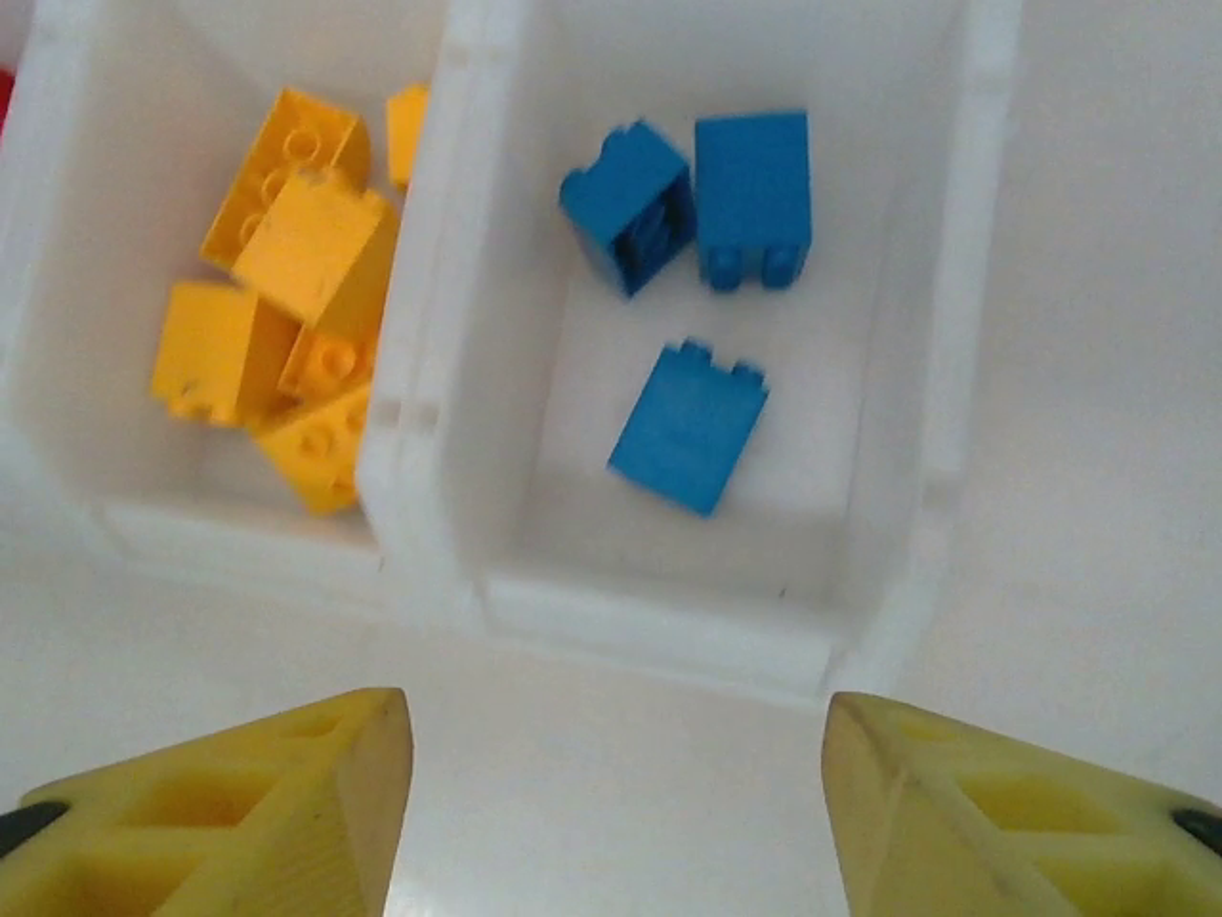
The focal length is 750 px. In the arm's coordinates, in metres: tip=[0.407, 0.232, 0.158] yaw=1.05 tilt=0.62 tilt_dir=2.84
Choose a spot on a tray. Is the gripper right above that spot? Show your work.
Tray: pixel (650, 619)
Where the gripper would land: (677, 643)
Error right in the picture ≈ -0.007 m
Error up in the picture ≈ 0.006 m
Picture right, in the arm's axes = (cos(yaw), sin(yaw)) = (cos(1.05), sin(1.05)) = (0.498, 0.867)
Picture up, in the arm's axes = (-sin(yaw), cos(yaw)) = (-0.867, 0.498)
Move = error right × picture right + error up × picture up = -0.007 × (0.498, 0.867) + 0.006 × (-0.867, 0.498) = (-0.009, -0.003) m
Goal = tip + move = (0.407, 0.232) + (-0.009, -0.003) = (0.398, 0.229) m
Length of the move = √((-0.009)² + (-0.003)²) = 0.009 m
Lined up (within 0.02 m)? 0.009 < 0.02, so yes
